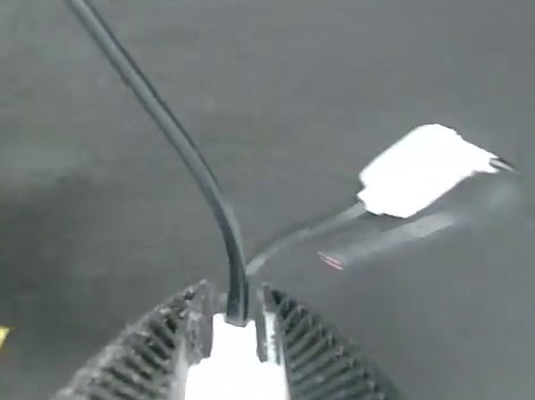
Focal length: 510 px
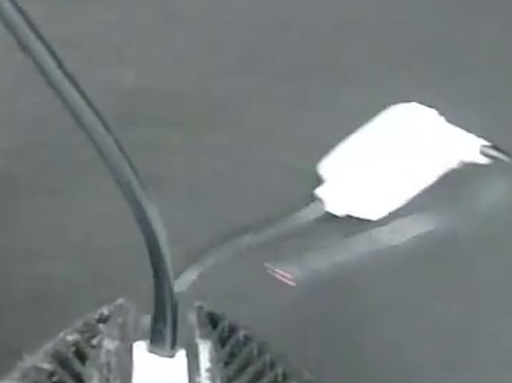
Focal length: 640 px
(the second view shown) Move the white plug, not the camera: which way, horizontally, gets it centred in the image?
left

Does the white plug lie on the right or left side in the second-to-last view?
right

